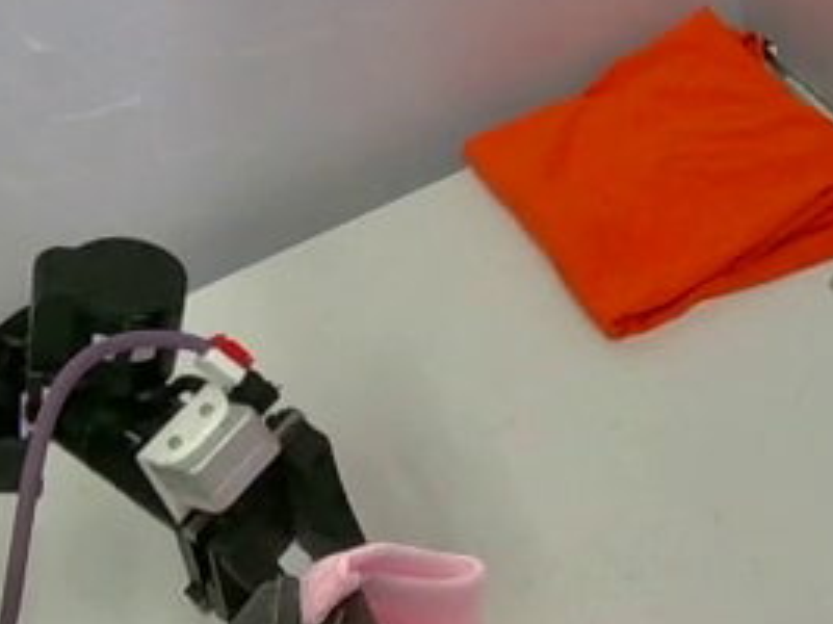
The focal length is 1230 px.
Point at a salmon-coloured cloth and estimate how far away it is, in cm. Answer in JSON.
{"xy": [687, 182], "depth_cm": 81.6}
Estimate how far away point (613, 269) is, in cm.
79.4
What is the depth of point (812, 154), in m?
0.79
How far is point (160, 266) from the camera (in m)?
0.58
